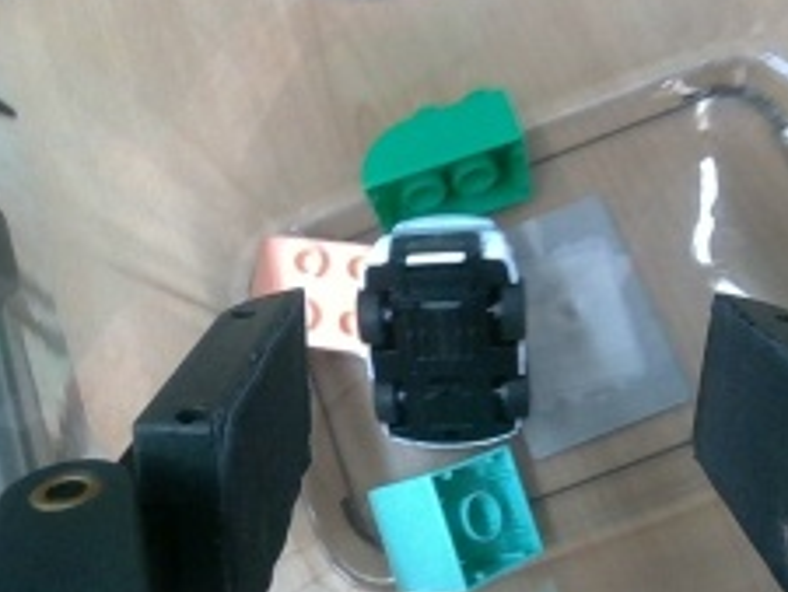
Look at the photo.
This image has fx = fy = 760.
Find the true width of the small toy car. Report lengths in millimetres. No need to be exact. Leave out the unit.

43

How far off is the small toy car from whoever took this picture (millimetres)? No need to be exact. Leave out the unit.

193

